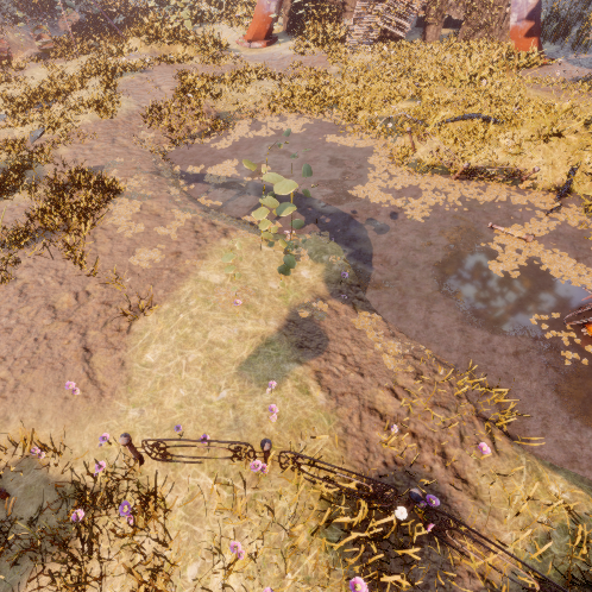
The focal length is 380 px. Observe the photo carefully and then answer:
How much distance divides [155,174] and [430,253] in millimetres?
9055

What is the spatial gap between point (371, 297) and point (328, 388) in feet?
9.38

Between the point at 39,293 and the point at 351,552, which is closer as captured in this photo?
the point at 351,552

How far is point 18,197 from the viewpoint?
36.2 ft

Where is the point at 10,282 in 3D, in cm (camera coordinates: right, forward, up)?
(-678, 856, 33)

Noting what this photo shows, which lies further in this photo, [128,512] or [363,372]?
[363,372]

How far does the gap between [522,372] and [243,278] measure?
612 cm

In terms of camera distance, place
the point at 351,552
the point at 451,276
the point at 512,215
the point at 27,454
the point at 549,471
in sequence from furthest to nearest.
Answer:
the point at 512,215 → the point at 451,276 → the point at 549,471 → the point at 27,454 → the point at 351,552

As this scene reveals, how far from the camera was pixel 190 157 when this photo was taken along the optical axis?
13978 mm

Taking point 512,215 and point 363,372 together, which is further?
point 512,215

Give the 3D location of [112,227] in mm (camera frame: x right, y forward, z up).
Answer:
(-5069, 10078, 1884)

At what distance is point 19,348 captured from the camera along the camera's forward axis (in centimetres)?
733

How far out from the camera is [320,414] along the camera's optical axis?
21.8ft

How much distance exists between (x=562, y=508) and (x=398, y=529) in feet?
7.97

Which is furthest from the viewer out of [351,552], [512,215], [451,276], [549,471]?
[512,215]

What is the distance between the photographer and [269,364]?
7.26 meters

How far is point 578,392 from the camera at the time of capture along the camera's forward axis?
7.57m

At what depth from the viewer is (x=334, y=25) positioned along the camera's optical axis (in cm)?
2316

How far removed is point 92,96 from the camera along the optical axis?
609 inches

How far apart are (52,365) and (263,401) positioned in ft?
13.6

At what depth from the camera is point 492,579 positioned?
4910 millimetres

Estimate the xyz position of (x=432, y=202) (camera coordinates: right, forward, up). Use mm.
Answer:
(4149, 11961, 2892)

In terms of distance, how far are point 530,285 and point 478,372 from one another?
125 inches
